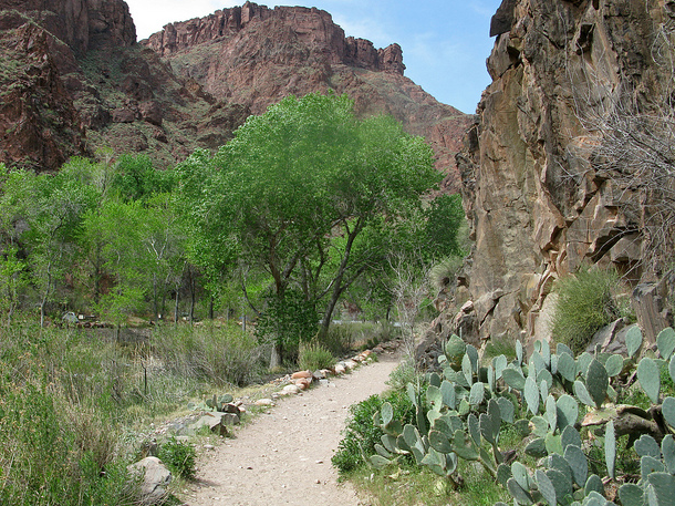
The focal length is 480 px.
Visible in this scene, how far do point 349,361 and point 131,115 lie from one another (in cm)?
6272

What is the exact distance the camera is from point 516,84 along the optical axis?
10.0 meters

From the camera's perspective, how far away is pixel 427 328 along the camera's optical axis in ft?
40.0

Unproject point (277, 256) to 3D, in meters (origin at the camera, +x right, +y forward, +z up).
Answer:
(-1.94, 15.26, -0.11)

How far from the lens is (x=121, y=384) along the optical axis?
8.43 metres

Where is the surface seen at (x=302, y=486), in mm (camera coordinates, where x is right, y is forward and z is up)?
(-372, 5034, -2482)

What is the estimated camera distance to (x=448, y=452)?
3.95 m

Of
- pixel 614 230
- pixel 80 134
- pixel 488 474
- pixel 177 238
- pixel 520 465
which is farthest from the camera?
pixel 80 134

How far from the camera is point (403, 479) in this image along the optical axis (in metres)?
4.53

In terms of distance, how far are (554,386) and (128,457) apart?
3.95 m

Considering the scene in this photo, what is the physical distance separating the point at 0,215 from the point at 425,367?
2609cm

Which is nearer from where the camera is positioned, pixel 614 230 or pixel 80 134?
pixel 614 230

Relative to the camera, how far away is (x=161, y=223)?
25.4m

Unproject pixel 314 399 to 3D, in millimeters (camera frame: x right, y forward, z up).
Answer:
(-444, 9248, -2847)

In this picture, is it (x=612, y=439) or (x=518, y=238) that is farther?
(x=518, y=238)

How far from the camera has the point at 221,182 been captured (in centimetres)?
1317

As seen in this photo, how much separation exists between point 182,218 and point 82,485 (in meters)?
16.0

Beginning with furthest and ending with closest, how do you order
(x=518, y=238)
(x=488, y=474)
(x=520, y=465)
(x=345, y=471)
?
(x=518, y=238), (x=345, y=471), (x=488, y=474), (x=520, y=465)

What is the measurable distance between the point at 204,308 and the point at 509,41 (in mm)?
25908

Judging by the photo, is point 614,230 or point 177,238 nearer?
point 614,230

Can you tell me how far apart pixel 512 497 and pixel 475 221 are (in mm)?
8930

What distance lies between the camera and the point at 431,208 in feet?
62.2

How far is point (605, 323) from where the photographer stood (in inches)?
245
